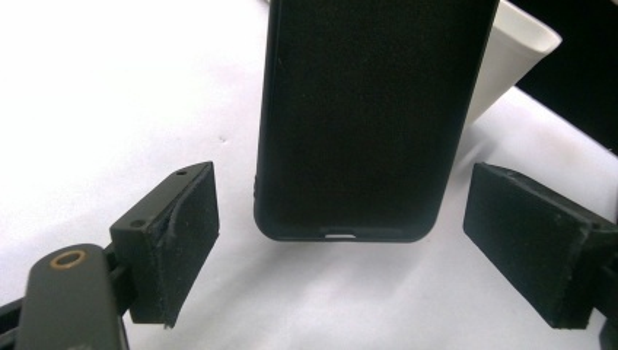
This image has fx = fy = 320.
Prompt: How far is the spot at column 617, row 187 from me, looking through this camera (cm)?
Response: ~32.7 cm

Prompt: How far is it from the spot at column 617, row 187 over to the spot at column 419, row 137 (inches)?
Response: ~14.0 in

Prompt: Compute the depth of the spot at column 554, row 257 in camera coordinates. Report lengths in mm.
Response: ~72 mm

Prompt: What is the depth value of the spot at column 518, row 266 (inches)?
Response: ~3.2 in

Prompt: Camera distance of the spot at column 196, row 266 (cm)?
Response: ~8.6 cm

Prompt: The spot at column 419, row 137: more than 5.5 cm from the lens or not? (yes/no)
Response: yes

